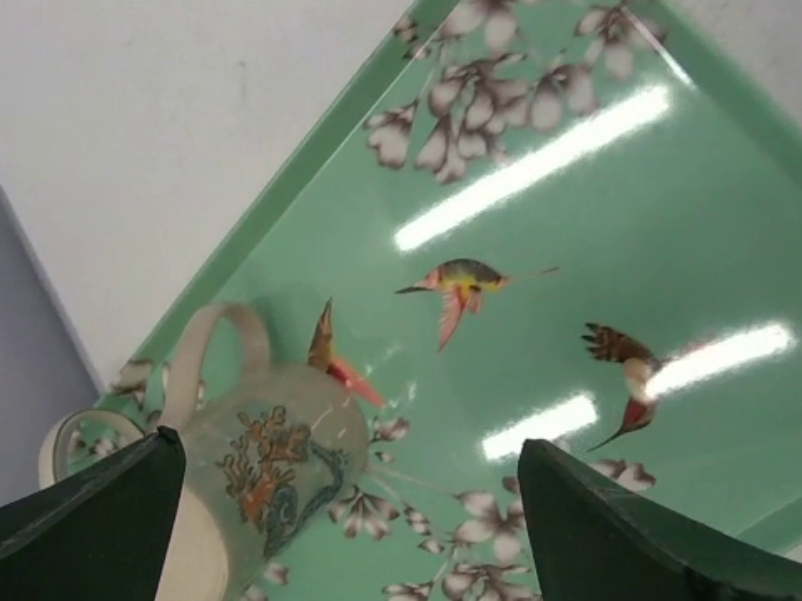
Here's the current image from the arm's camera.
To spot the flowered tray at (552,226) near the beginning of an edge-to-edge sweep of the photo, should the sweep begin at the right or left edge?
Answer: Right
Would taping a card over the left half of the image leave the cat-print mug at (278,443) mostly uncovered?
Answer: No
